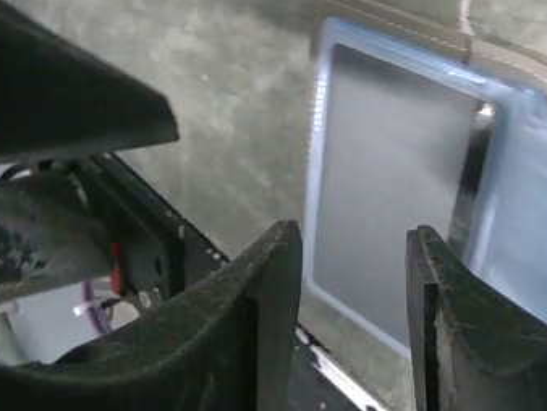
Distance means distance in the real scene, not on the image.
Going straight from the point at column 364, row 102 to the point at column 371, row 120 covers 0.6 centimetres.
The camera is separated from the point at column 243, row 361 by 10.7 centimetres.
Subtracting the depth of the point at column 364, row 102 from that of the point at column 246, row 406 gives -7.7 centimetres.
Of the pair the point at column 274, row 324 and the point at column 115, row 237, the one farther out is the point at column 115, row 237.
